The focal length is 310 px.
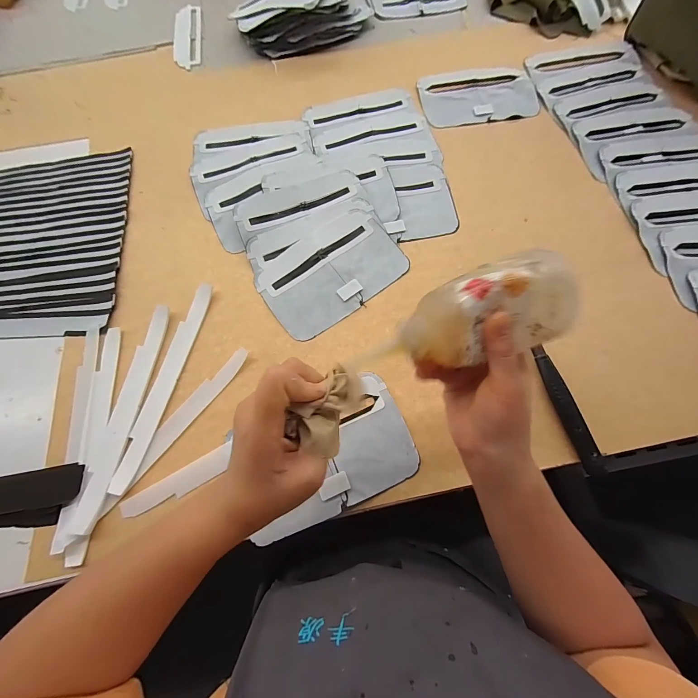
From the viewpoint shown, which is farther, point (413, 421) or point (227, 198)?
point (227, 198)

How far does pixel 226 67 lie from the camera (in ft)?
1.880

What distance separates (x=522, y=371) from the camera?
21.2 cm

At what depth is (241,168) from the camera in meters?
0.487

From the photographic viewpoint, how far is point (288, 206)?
0.456 metres

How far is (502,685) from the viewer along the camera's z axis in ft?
0.580

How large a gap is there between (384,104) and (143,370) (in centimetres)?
56.9

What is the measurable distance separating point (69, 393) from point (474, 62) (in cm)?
84.8

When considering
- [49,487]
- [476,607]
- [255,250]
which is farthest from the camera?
[255,250]

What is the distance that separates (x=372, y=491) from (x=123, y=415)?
29.8 cm

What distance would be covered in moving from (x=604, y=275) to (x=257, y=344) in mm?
477

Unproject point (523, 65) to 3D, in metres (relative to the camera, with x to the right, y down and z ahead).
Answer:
(0.310, -0.505, 0.545)

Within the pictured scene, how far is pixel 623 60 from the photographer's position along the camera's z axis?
537 millimetres

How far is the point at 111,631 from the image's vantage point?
0.686 feet

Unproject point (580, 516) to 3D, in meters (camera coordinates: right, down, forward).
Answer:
(0.623, 0.452, 0.824)

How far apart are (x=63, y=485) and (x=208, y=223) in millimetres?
372

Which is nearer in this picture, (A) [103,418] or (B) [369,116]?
(A) [103,418]

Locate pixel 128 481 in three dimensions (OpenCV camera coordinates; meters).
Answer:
(-0.239, 0.144, 0.331)

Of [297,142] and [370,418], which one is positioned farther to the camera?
[297,142]

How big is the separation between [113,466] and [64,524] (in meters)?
0.066

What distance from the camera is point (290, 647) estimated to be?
0.200m

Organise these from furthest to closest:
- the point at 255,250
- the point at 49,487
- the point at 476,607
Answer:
1. the point at 255,250
2. the point at 49,487
3. the point at 476,607

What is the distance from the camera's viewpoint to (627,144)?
47.3 cm
